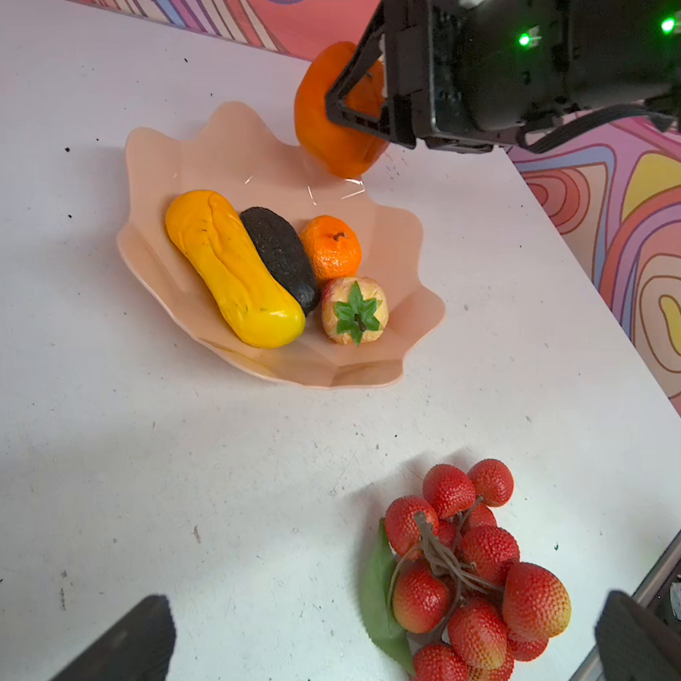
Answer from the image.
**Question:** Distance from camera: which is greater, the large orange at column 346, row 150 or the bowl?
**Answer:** The bowl.

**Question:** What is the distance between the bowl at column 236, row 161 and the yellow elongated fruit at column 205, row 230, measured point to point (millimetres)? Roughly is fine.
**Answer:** About 104 mm.

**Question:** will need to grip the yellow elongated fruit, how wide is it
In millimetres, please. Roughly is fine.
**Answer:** About 40 mm.

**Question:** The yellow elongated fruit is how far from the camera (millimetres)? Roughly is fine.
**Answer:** About 291 mm.

